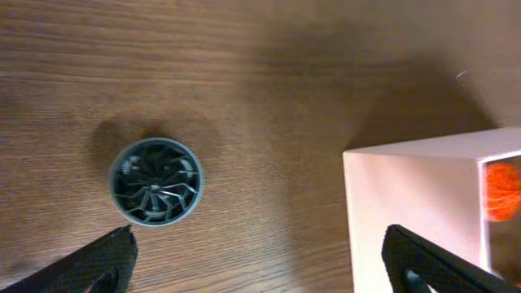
After the orange toy at <503, 191> and the grey round wheel-like toy at <155, 181> trade places, the orange toy at <503, 191> ends up on which side of where it started in the image, right or left?
[A] left
[B] right
Answer:
A
Which way should the grey round wheel-like toy at <155, 181> slide to get farther from the centre of the photo, right or left?
[A] left
[B] right
Answer:
A
Would the centre of the photo get closer to the orange toy at <503, 191> if the orange toy at <503, 191> were nudged slightly leftward?
[A] yes
[B] no
Answer:
A
